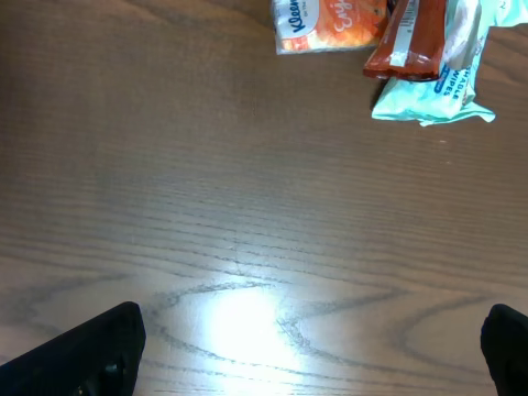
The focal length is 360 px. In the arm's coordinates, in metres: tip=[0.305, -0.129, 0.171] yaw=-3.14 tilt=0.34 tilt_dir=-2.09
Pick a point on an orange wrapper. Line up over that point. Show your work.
Orange wrapper: at (407, 55)
Spot straight below the gripper: (268, 203)
Gap right in the picture ≈ 0.081 m
Gap up in the picture ≈ 0.101 m
Picture right, in the arm's axes = (cos(yaw), sin(yaw)) = (cos(-3.14), sin(-3.14)) = (-1.000, -0.002)
Picture up, in the arm's axes = (-sin(yaw), cos(yaw)) = (0.002, -1.000)
Move = gap right * picture right + gap up * picture up = 0.081 * (-1.000, -0.002) + 0.101 * (0.002, -1.000) = (-0.081, -0.101) m
New position = tip + move = (0.305, -0.129) + (-0.081, -0.101) = (0.224, -0.230) m
Length of the move = sqrt((-0.081)^2 + (-0.101)^2) = 0.129 m
Lined up to begin with (within 0.02 m)? 0.129 >= 0.02, so no
